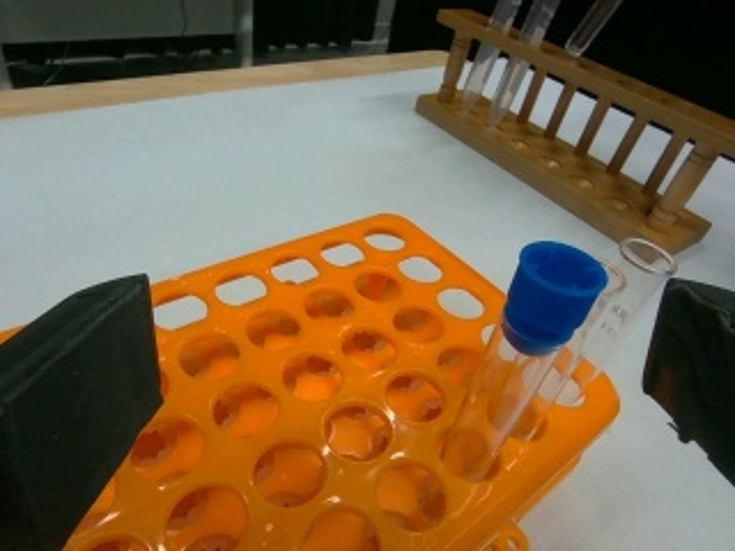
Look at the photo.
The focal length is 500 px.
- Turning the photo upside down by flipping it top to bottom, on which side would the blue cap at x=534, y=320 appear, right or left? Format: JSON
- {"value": "right"}
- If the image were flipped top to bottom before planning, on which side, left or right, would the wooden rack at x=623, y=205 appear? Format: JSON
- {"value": "right"}
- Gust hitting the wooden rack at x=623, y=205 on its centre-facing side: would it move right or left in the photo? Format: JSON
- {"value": "right"}
